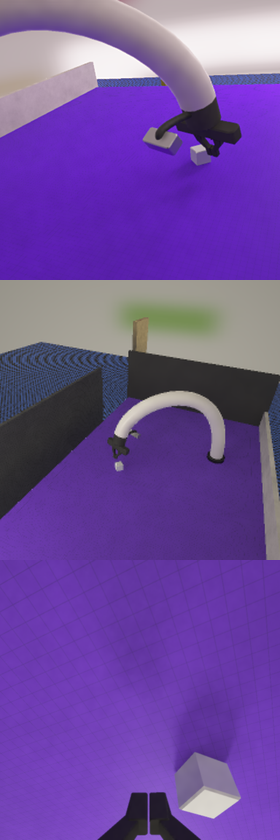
Report the depth value at the cube at (205, 786). 4.8 inches
Report the point-to-point distance between the point at (70, 699) and the point at (140, 658). 2.1 inches
what is distance of the point at (140, 658) to the camera 4.2 inches
Along the viewing direction, how far away is the point at (177, 682)? 4.5 inches
does the point at (61, 757) sit further than 2.5 inches away from the lens
Yes or no? Yes
What's the camera depth reading for the point at (34, 682)? 4.7 inches
depth of the point at (70, 699) 4.9 inches
What's the distance from my viewpoint to the point at (78, 651)? 4.2 inches
